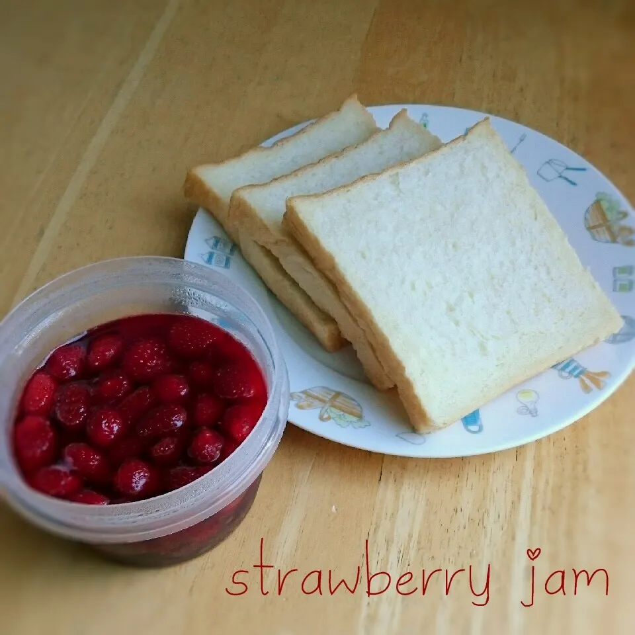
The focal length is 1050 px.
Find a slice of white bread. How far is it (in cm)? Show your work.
Pixel: (454, 276)
Endpoints: (340, 188), (565, 358)
Apparent span = √((565 - 340)² + (358 - 188)²) = 282 px
Actual span ≈ 11.5 cm
Distance = focal length × actual span / apparent span = 1050 × 11.5 / 282 = 42.8 cm
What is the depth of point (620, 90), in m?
0.541
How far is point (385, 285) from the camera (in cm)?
42.0
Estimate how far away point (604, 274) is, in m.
0.447
